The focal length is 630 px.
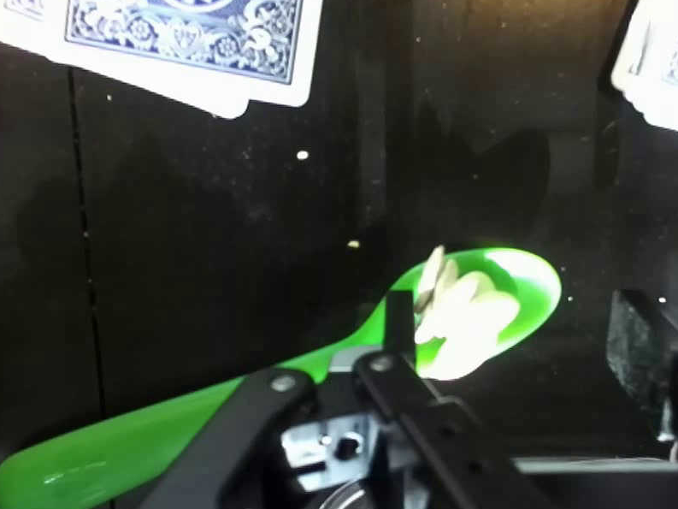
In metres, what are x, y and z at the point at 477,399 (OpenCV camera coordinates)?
(0.041, 0.043, 0.184)

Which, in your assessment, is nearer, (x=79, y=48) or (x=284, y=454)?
(x=284, y=454)

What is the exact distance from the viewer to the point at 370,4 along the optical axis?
163 mm

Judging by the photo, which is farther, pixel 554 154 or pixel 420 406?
pixel 554 154

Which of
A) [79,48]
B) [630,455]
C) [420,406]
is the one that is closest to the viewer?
[420,406]

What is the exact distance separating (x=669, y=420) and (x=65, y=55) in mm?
166

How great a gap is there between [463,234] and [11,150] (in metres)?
0.12

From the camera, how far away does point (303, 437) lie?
0.372ft

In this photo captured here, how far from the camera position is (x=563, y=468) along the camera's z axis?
9.3 centimetres

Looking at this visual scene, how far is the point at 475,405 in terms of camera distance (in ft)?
0.60

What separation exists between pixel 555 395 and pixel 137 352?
4.77 inches

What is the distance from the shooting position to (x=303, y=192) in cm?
17.1

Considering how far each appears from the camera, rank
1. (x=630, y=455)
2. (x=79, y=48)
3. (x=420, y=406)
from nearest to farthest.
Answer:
(x=420, y=406), (x=79, y=48), (x=630, y=455)

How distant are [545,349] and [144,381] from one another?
115 millimetres

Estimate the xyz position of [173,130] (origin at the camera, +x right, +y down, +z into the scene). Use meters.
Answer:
(-0.042, -0.032, 0.168)

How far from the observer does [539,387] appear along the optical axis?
0.604 ft

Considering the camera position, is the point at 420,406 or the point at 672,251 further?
the point at 672,251

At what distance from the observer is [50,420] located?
18.0 cm

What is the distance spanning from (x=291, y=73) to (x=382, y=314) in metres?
0.07

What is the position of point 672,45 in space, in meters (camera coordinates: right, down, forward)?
(0.089, -0.056, 0.160)

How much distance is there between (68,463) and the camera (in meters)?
0.17

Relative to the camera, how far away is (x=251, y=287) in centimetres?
17.6

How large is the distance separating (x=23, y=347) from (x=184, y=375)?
0.137 ft
